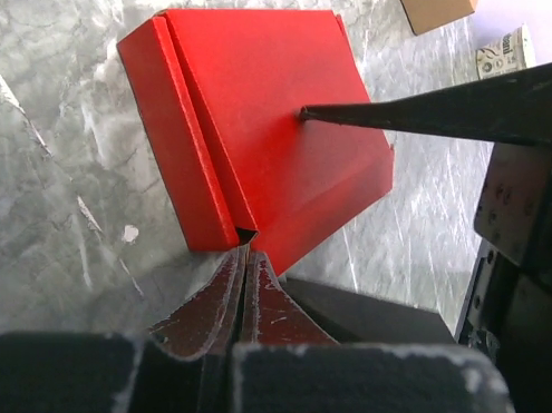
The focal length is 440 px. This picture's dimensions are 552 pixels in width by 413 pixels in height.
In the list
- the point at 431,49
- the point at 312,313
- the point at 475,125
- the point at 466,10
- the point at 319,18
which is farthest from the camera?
the point at 431,49

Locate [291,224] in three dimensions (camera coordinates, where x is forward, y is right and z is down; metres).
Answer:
(0.168, 0.006, 0.007)

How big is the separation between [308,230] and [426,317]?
0.208 ft

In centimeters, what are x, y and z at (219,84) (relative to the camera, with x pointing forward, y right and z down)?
(15.3, -2.0, -4.3)

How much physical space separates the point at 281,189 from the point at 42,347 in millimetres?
134

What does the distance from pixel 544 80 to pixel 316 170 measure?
94mm

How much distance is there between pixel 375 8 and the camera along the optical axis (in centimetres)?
33.4

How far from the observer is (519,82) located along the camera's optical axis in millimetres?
111

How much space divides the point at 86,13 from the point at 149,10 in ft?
0.09

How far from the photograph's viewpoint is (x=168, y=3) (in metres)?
0.17

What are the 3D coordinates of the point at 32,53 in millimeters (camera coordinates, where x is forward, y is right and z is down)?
(131, -74, -47)

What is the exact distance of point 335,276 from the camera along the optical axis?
247 millimetres

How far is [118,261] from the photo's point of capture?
5.72 inches

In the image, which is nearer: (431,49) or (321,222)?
(321,222)

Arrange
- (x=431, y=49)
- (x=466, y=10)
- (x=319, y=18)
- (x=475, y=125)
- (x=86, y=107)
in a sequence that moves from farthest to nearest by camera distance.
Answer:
(x=431, y=49), (x=466, y=10), (x=319, y=18), (x=86, y=107), (x=475, y=125)

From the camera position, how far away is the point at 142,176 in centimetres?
15.6

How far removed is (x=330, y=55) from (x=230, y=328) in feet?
0.57

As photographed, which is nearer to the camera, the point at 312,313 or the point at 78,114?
the point at 78,114

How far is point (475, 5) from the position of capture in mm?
370

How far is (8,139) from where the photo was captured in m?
0.12

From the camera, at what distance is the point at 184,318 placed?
0.09m

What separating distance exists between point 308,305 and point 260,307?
85 millimetres
